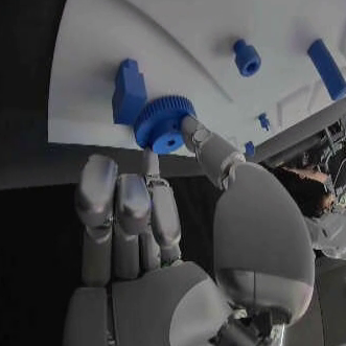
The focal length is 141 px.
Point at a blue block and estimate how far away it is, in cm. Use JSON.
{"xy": [127, 89], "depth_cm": 5.9}
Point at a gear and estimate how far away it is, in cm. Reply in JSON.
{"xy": [161, 124], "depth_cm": 11.5}
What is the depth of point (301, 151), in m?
1.183
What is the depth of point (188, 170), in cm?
37.3
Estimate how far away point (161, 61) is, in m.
0.076
